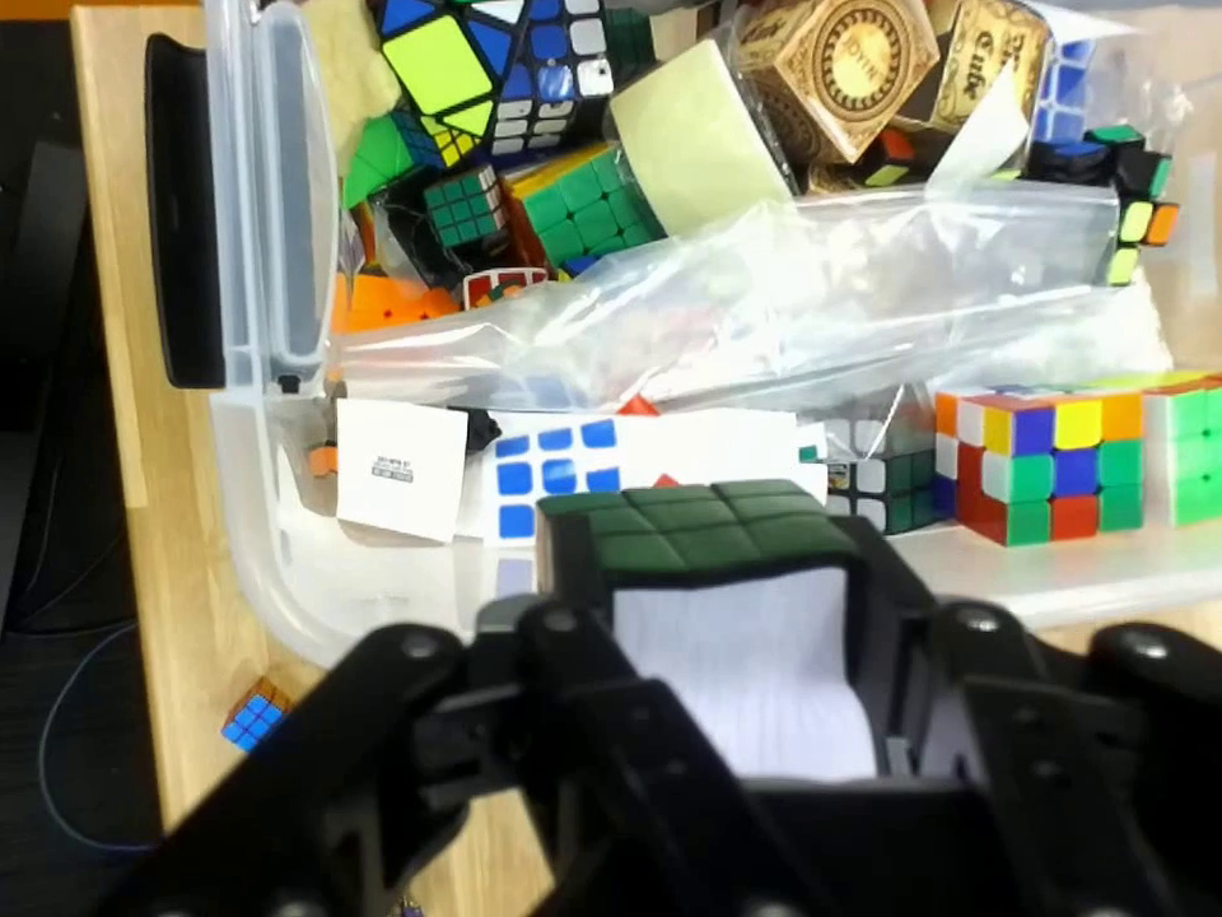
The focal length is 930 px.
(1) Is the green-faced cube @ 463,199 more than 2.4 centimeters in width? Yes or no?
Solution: Yes
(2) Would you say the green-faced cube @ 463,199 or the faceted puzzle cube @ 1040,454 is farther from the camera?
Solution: The green-faced cube
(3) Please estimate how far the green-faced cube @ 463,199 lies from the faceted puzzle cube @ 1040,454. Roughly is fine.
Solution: Approximately 28 centimeters
